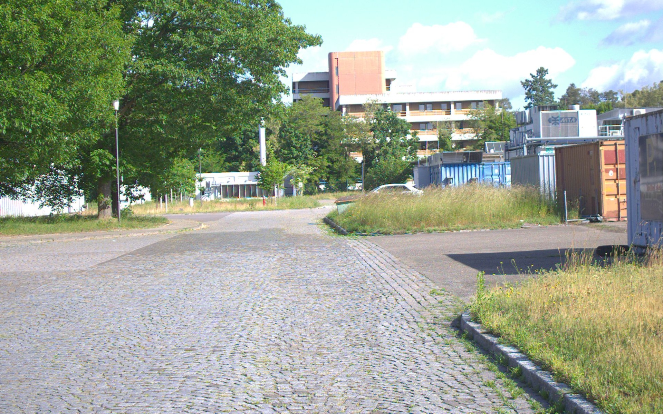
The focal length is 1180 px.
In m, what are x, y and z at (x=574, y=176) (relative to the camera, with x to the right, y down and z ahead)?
(8.78, -0.94, 42.46)

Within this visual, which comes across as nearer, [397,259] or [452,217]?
[397,259]

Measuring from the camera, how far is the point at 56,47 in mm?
37623

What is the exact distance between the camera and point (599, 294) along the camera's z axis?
12168mm

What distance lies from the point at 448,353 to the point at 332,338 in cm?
139

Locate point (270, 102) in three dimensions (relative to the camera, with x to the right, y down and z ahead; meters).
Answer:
(-2.75, -4.64, 55.21)

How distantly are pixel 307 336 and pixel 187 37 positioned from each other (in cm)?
3949

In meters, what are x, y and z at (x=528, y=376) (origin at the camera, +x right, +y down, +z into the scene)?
(1.57, 1.36, 9.32)

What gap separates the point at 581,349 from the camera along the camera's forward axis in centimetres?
939

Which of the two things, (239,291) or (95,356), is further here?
(239,291)

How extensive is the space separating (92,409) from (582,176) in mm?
34643

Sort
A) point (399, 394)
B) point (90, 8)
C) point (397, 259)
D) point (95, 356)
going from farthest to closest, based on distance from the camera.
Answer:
point (90, 8), point (397, 259), point (95, 356), point (399, 394)

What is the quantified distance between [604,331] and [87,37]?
104 ft

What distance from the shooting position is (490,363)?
408 inches

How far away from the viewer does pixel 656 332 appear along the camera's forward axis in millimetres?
9357

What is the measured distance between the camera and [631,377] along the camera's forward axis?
7.94 m

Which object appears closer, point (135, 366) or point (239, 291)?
point (135, 366)

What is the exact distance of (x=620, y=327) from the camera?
972 centimetres

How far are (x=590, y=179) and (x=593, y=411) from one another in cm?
3337

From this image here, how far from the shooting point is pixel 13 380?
9.66 metres

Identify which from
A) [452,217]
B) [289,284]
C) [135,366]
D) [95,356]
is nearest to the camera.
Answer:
[135,366]

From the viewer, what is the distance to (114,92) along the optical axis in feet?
137

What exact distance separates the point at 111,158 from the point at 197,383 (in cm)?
4433
